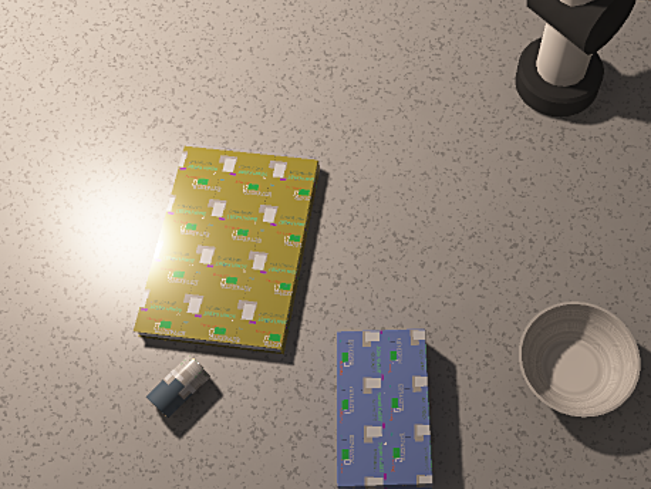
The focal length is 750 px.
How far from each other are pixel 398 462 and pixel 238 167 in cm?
40.5

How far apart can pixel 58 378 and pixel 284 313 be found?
256 mm

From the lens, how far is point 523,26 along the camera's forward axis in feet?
3.308

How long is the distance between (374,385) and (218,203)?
0.294m

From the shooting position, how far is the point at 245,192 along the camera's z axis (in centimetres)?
90.9

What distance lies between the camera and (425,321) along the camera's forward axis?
2.734ft

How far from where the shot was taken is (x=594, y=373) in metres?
0.784

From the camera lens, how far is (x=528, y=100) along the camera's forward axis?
3.080 feet

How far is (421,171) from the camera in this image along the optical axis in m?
0.922

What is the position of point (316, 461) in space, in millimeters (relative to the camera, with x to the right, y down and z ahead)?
(-10, 226, 776)

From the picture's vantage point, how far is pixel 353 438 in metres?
0.743

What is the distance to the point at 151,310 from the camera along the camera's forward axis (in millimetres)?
851

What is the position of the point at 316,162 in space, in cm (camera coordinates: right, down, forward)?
(-1.0, -9.7, 91.9)

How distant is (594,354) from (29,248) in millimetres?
661

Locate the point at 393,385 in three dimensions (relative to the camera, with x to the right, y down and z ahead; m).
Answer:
(0.069, 0.145, 0.764)

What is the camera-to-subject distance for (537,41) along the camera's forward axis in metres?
0.951
